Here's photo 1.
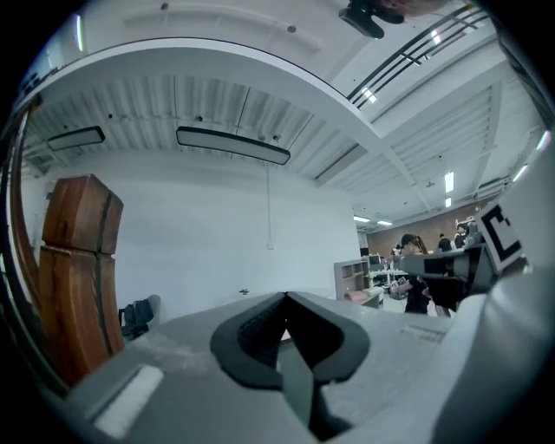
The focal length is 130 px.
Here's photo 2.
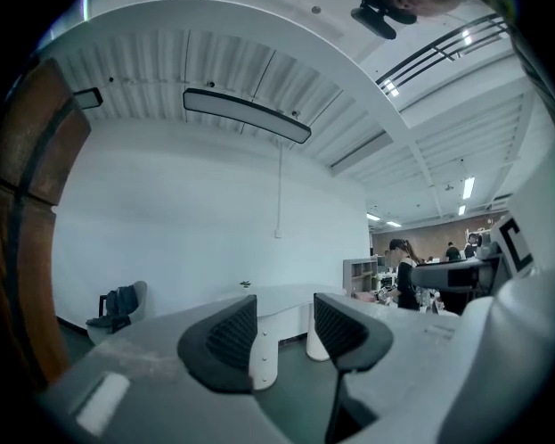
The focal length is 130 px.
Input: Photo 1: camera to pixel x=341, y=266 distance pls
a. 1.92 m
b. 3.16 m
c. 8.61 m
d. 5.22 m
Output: a. 1.92 m
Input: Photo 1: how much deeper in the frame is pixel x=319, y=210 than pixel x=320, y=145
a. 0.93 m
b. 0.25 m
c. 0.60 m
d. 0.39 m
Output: c. 0.60 m
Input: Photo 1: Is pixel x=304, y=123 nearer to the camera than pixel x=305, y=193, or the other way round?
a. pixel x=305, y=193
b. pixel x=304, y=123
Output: b. pixel x=304, y=123
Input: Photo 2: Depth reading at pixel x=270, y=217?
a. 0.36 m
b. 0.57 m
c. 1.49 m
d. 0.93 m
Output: c. 1.49 m
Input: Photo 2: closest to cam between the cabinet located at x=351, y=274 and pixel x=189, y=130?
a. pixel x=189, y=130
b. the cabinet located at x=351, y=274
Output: a. pixel x=189, y=130
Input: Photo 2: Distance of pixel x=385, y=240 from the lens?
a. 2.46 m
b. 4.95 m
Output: b. 4.95 m
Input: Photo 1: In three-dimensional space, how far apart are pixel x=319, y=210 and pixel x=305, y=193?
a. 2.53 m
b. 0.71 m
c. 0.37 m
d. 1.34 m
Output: c. 0.37 m
